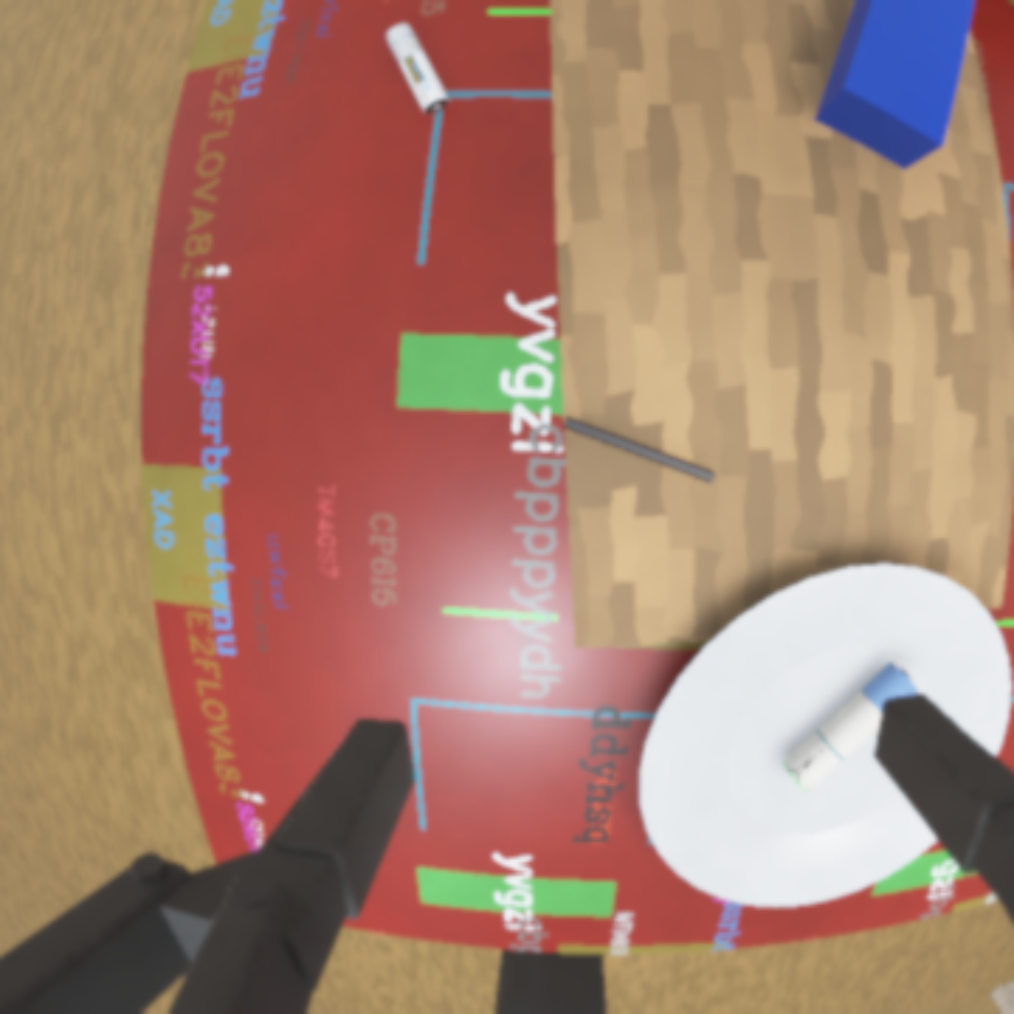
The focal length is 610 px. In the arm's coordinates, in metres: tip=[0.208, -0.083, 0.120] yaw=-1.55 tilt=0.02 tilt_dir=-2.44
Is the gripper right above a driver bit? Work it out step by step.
Driver bit: pixel (637, 449)
Where the gripper would land: (609, 546)
Offset right in the picture ≈ 0.011 m
Offset up in the picture ≈ 0.037 m
Picture right, in the arm's axes = (cos(yaw), sin(yaw)) = (cos(-1.55), sin(-1.55)) = (0.021, -1.000)
Picture up, in the arm's axes = (-sin(yaw), cos(yaw)) = (1.000, 0.021)
Move = offset right × picture right + offset up × picture up = 0.011 × (0.021, -1.000) + 0.037 × (1.000, 0.021) = (0.037, -0.010) m
Goal = tip + move = (0.208, -0.083) + (0.037, -0.010) = (0.245, -0.093) m
Distance to move = √(0.037² + (-0.010)²) = 0.038 m
Lined up (within 0.02 m)? 0.038 ≥ 0.02, so no
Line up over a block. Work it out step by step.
Block: pixel (897, 77)
Where the gripper would land: (609, 546)
Offset right in the picture ≈ 0.113 m
Offset up in the picture ≈ 0.183 m
Picture right, in the arm's axes = (cos(yaw), sin(yaw)) = (cos(-1.55), sin(-1.55)) = (0.021, -1.000)
Picture up, in the arm's axes = (-sin(yaw), cos(yaw)) = (1.000, 0.021)
Move = offset right × picture right + offset up × picture up = 0.113 × (0.021, -1.000) + 0.183 × (1.000, 0.021) = (0.185, -0.109) m
Goal = tip + move = (0.208, -0.083) + (0.185, -0.109) = (0.393, -0.192) m
Distance to move = √(0.185² + (-0.109)²) = 0.215 m
Lined up to begin with (within 0.02 m)? 0.215 ≥ 0.02, so no
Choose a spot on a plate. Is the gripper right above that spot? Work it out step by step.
Plate: pixel (781, 702)
Where the gripper would land: (609, 546)
Offset right in the picture ≈ 0.073 m
Offset up in the picture ≈ -0.071 m
Picture right, in the arm's axes = (cos(yaw), sin(yaw)) = (cos(-1.55), sin(-1.55)) = (0.021, -1.000)
Picture up, in the arm's axes = (-sin(yaw), cos(yaw)) = (1.000, 0.021)
Move = offset right × picture right + offset up × picture up = 0.073 × (0.021, -1.000) + (-0.071) × (1.000, 0.021) = (-0.069, -0.074) m
Goal = tip + move = (0.208, -0.083) + (-0.069, -0.074) = (0.139, -0.157) m
Distance to move = √((-0.069)² + (-0.074)²) = 0.101 m
Lined up (within 0.02 m)? 0.101 ≥ 0.02, so no
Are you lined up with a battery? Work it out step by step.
Battery: pixel (846, 728)
Where the gripper would land: (609, 546)
Offset right in the picture ≈ 0.097 m
Offset up in the picture ≈ -0.078 m
Picture right, in the arm's axes = (cos(yaw), sin(yaw)) = (cos(-1.55), sin(-1.55)) = (0.021, -1.000)
Picture up, in the arm's axes = (-sin(yaw), cos(yaw)) = (1.000, 0.021)
Move = offset right × picture right + offset up × picture up = 0.097 × (0.021, -1.000) + (-0.078) × (1.000, 0.021) = (-0.076, -0.099) m
Goal = tip + move = (0.208, -0.083) + (-0.076, -0.099) = (0.132, -0.182) m
Distance to move = √((-0.076)² + (-0.099)²) = 0.125 m
Lined up (within 0.02 m)? 0.125 ≥ 0.02, so no
